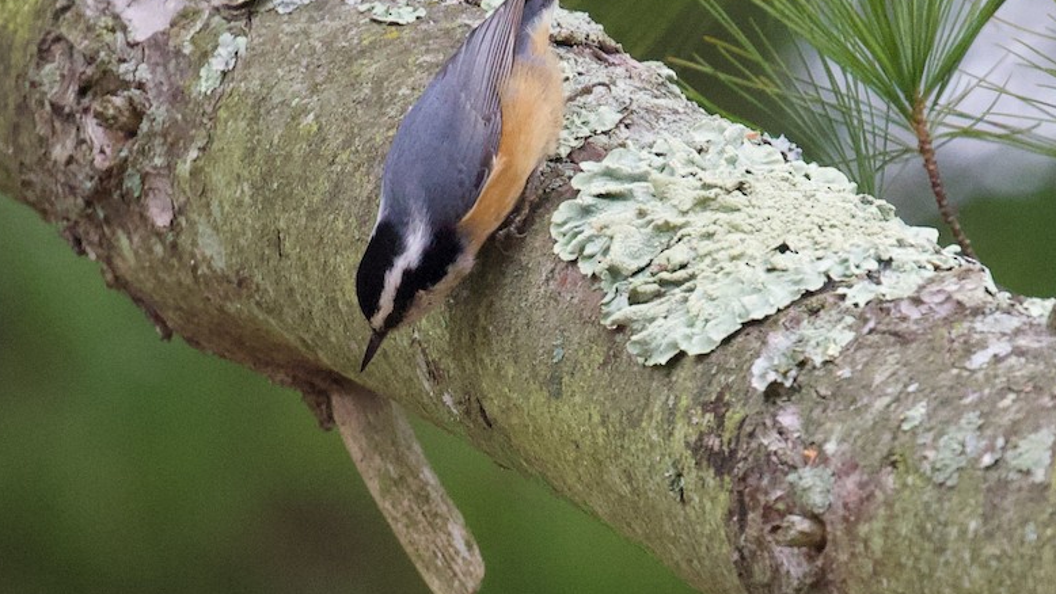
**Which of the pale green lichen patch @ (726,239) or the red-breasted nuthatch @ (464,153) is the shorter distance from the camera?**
pale green lichen patch

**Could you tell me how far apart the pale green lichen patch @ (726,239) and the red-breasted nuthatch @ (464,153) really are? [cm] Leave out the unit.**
8.9

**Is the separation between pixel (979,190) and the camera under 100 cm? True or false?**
true

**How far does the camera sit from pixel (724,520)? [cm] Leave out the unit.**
40.6

